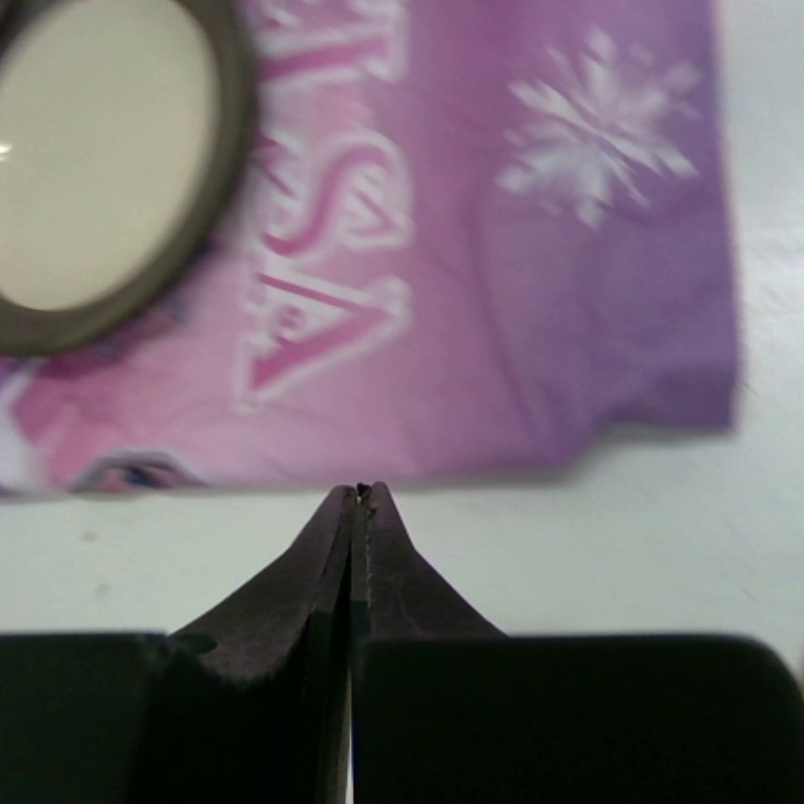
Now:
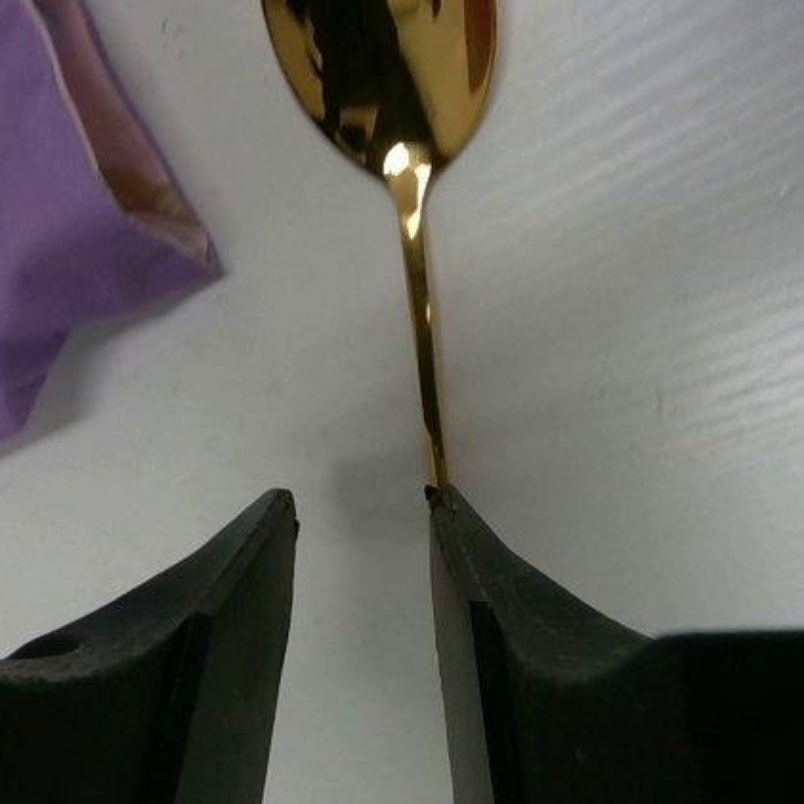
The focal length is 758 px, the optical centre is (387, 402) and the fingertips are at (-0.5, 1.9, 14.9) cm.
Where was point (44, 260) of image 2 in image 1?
[681, 370]
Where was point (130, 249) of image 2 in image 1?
[722, 389]
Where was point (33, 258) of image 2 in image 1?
[679, 368]
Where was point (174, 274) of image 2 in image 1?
[716, 419]
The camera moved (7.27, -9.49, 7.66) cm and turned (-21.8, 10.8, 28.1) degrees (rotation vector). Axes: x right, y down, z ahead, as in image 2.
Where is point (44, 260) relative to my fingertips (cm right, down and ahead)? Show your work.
Match in image 1: (681, 370)
Lens distortion: small
Without the rotation = (681, 370) rotated by (21.8, -10.8, -28.1) degrees = (430, -34)
Disparity in x = 430 - 44 = 386 px
Pixels from centre = 430 - 387 = 43 px
Depth = (focal length × move right - pixels from centre × move ahead) / disparity = (758 × 7.27 - 43 × 7.66) / 386 = (5510.66 - 329.38) / 386 = 5181.28 / 386 = 13.4 cm
Right of the camera = (x - centre x) × depth / focal length = (44 - 387) × 13.4 / 758 = -6.1 cm
Down from the camera = (y - centre y) × depth / focal length = (260 - 402) × 13.4 / 758 = -2.5 cm
From the fingertips = (right, down, depth) - fingertips = (-6.1, -2.5, 13.4) - (-0.5, 1.9, 14.9) = (-5.6, -4.4, -1.5) cm
Is that point where the fingertips would close? no
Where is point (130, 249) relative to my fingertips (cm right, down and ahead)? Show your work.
Match in image 1: (722, 389)
Lens distortion: small
Without the rotation = (722, 389) rotated by (21.8, -10.8, -28.1) degrees = (475, -32)
Disparity in x = 475 - 130 = 345 px
Pixels from centre = 475 - 387 = 88 px
Depth = (focal length × move right - pixels from centre × move ahead) / disparity = (758 × 7.27 - 88 × 7.66) / 345 = (5510.66 - 674.08) / 345 = 4836.58 / 345 = 14.0 cm
Right of the camera = (x - centre x) × depth / focal length = (130 - 387) × 14.0 / 758 = -4.7 cm
Down from the camera = (y - centre y) × depth / focal length = (249 - 402) × 14.0 / 758 = -2.8 cm
From the fingertips = (right, down, depth) - fingertips = (-4.7, -2.8, 14.0) - (-0.5, 1.9, 14.9) = (-4.2, -4.7, -0.9) cm
Is that point where the fingertips would close? no
